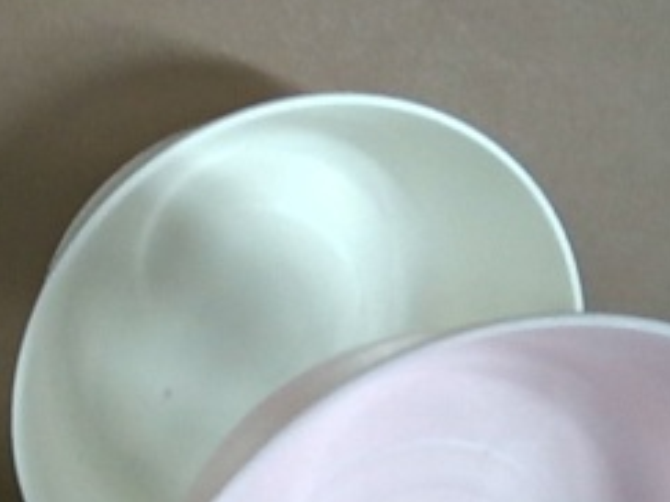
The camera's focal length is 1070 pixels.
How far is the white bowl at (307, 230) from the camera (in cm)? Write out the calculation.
Actual size ≈ 12.1 cm
Edge pixels: (21, 476), (488, 138)
Size in the image = √((488 − 21)² + (476 − 138)²) = 576 px
Distance = focal length × actual size ÷ size in the image = 1070 × 12.1 ÷ 576 = 22.5 cm
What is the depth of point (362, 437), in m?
0.179
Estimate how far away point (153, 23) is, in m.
0.219
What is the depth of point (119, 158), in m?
0.226
